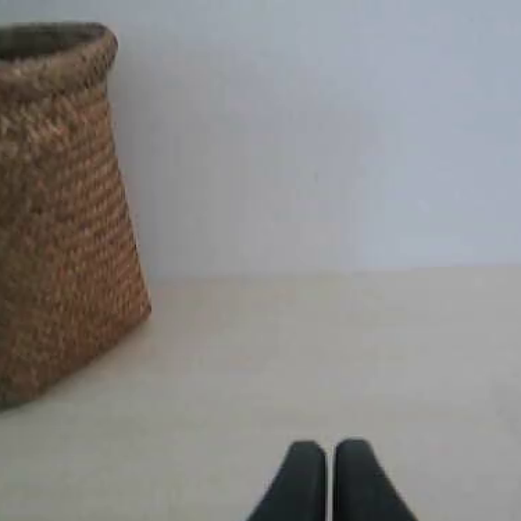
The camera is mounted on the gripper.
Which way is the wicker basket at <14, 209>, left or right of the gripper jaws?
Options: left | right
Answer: left
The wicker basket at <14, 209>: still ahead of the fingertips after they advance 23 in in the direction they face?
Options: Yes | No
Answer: No
